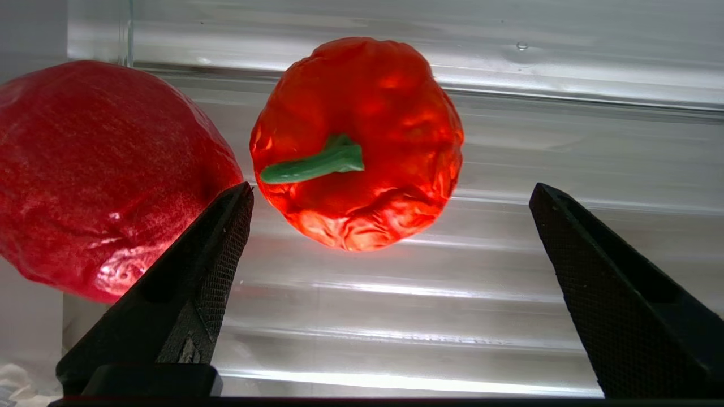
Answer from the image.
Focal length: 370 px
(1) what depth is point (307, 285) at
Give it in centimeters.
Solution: The depth is 19.9 centimeters.
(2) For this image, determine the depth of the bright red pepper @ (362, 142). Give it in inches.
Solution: Maybe 4.1 inches.
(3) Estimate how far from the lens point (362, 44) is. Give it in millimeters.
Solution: I'd say 107 millimeters.
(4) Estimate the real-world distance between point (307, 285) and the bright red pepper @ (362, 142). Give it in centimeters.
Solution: I'd say 11.7 centimeters.
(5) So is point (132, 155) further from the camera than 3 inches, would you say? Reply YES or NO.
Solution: YES.
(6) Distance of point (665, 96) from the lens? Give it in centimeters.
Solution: Estimated at 18.5 centimeters.
